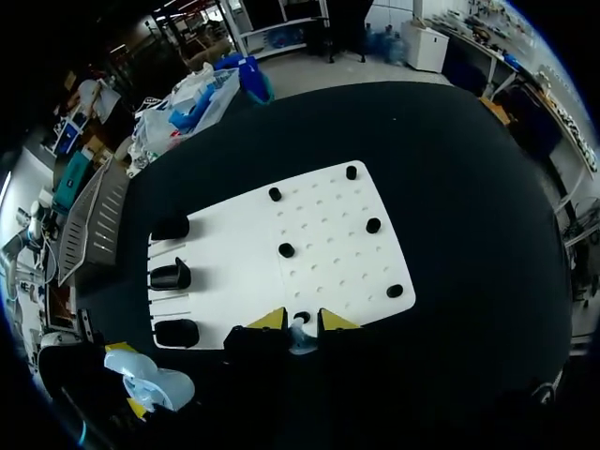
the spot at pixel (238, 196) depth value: 21.1 cm
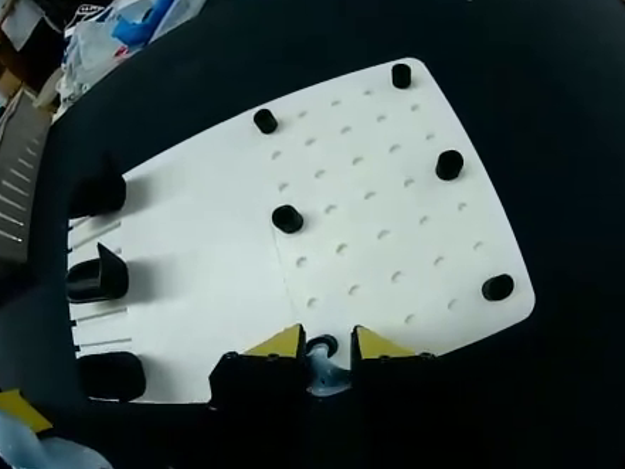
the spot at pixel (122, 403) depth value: 15.8 cm
